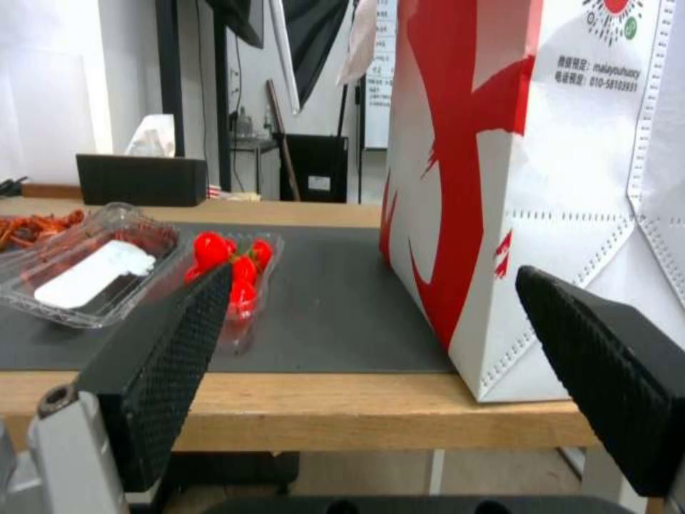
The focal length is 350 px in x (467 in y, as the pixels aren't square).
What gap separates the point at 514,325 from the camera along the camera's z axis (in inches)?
7.92

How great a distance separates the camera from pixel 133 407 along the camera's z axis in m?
0.071

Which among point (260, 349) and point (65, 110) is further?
point (65, 110)

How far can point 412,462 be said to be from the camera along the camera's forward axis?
134.5 centimetres

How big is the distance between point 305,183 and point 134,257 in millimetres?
2531

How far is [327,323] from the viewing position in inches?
11.71

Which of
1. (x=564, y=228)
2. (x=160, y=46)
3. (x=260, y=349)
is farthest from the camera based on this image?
(x=160, y=46)

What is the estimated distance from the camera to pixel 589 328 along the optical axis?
8.8 centimetres

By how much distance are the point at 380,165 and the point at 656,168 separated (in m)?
2.614

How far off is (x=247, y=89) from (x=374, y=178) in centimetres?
110.6

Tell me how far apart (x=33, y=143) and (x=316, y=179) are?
2154 mm

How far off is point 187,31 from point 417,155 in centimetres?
106.9

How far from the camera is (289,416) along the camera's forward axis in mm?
200

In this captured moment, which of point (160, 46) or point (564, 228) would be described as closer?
point (564, 228)

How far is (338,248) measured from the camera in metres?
0.497

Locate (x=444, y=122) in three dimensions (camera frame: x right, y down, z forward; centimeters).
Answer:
(7.5, -7.6, 26.0)

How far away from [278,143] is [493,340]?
104.32 inches

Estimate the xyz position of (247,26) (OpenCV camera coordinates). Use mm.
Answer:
(-370, -661, 1305)

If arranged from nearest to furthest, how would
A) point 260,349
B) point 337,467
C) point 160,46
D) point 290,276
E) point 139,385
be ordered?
point 139,385 → point 260,349 → point 290,276 → point 160,46 → point 337,467

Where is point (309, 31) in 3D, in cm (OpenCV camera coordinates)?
(-13.3, -64.3, 130.5)

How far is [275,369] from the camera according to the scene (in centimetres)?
23.8

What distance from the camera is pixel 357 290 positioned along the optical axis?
0.360 m

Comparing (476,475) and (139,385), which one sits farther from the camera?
(476,475)
